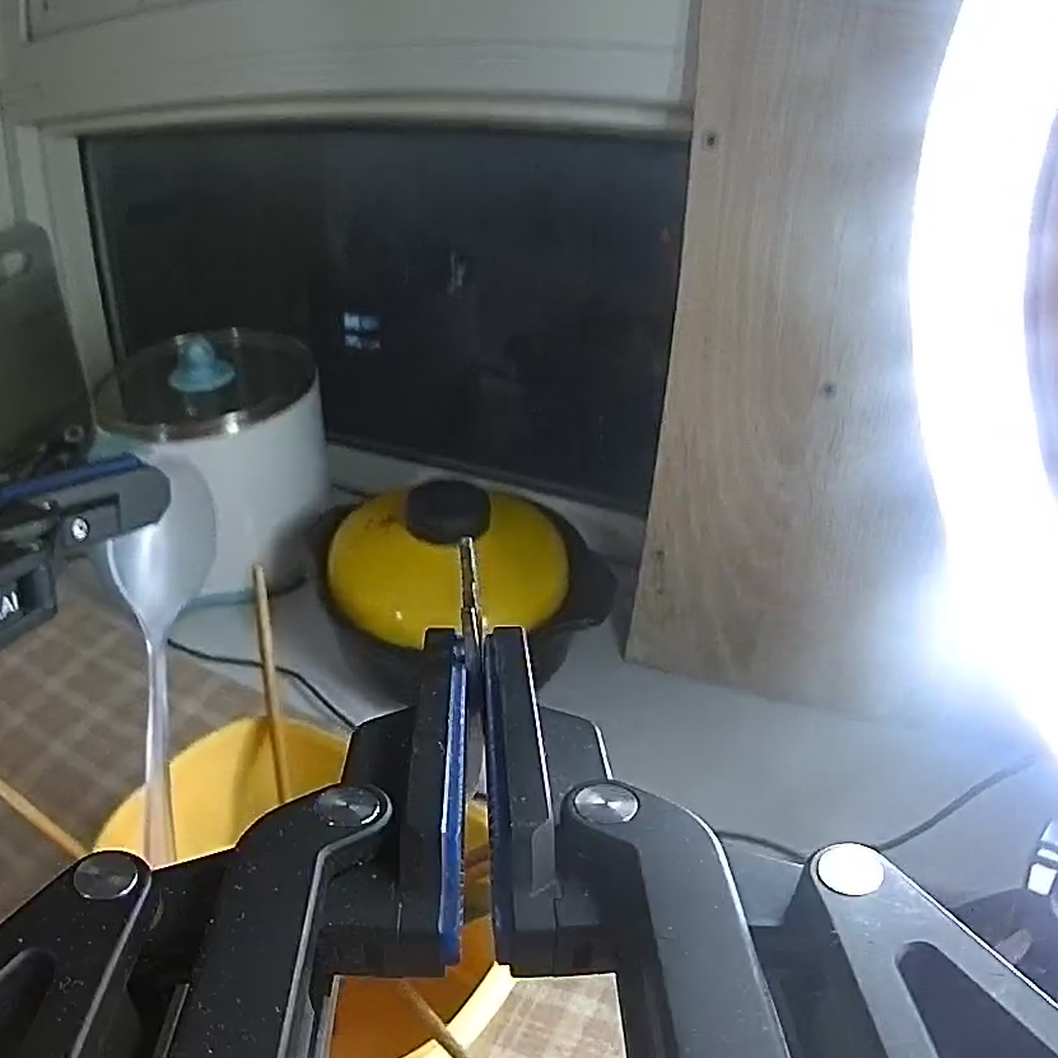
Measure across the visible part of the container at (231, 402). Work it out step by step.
Physical size ~ 18.9 cm
Opposite edges: (196, 333), (228, 599)
Size in pixels = sqrt((228 - 196)**2 + (599 - 333)**2) = 268 px
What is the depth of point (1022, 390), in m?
0.153
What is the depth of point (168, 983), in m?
0.060
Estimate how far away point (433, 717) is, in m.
0.097
